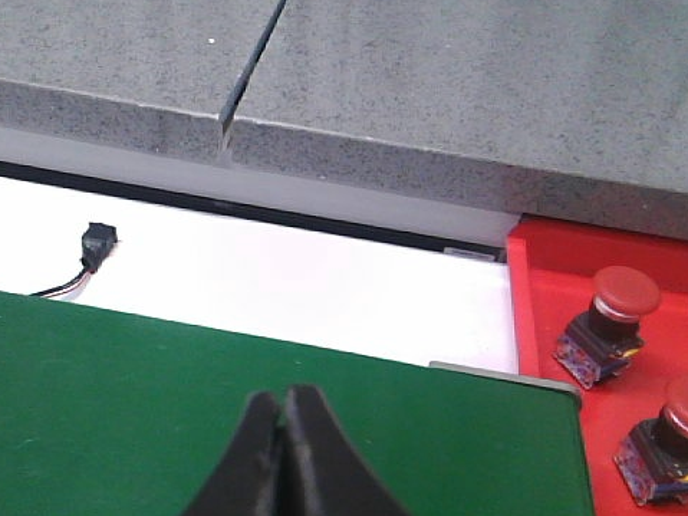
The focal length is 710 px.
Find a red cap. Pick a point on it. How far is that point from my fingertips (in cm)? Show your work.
Where the fingertips would meet: at (295, 446), depth ≈ 11.7 cm
Red cap: at (624, 289), depth ≈ 41.3 cm
Ahead = object depth - fingertip depth = 41.3 - 11.7 = 29.6 cm
Right of the fingertips ≈ 19.8 cm
Down from the fingertips ≈ -1.0 cm
Distance = √(ahead² + right² + down²) = √(29.6² + 19.8² + (-1.0)²) = 35.6 cm
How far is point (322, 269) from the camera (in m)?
0.522
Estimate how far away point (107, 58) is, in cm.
53.3
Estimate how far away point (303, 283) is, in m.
0.509
